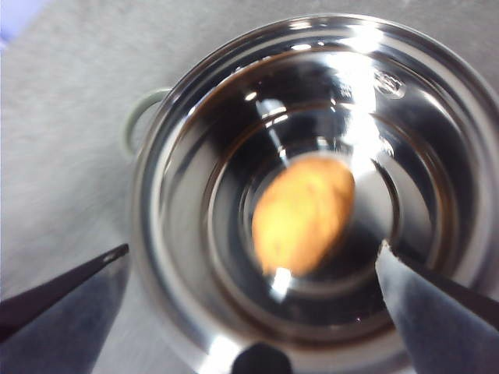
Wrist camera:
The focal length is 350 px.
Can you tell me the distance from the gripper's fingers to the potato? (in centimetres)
10.5 centimeters.

